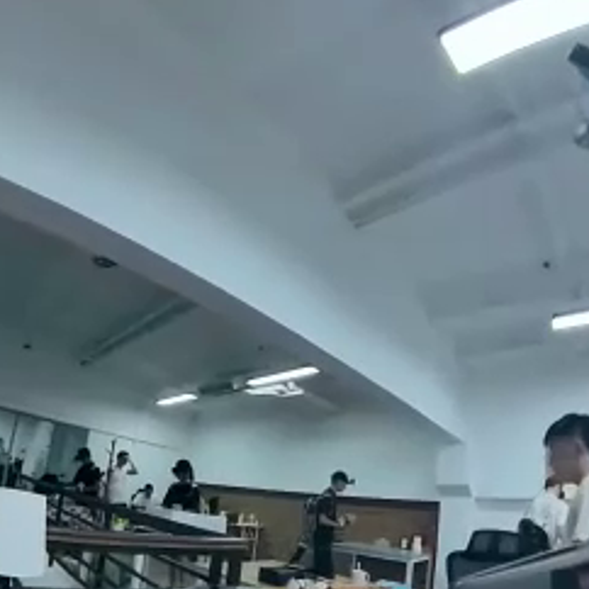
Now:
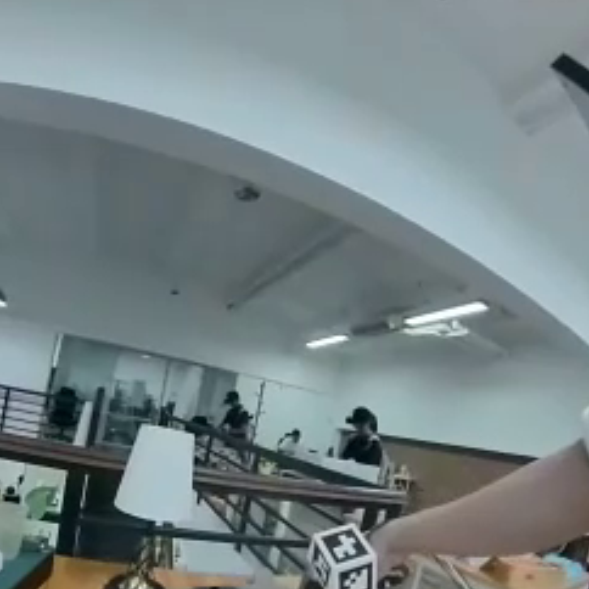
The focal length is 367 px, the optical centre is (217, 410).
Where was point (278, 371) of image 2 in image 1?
[130, 427]
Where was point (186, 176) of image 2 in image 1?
[48, 234]
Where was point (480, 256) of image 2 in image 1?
[307, 334]
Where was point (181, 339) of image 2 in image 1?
[31, 393]
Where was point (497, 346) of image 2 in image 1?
[330, 405]
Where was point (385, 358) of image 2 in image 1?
[230, 416]
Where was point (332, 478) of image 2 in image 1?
[182, 530]
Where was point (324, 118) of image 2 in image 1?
[179, 207]
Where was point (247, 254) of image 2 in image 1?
[101, 313]
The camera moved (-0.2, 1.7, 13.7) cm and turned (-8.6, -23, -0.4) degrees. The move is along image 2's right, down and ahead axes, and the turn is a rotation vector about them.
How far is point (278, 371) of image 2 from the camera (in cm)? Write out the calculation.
In image 1: (130, 427)
Lens distortion: small
With the camera's turn undone = (130, 427) rotated by (8.6, 23, 0.4) degrees = (280, 371)
Disparity in x = 280 - 278 = 2 px, too small to triangulate
Depth ≈ 613.5 cm
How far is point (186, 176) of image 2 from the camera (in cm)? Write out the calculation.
In image 1: (48, 234)
Lens distortion: too large to triangulate
Depth ≈ 324.2 cm
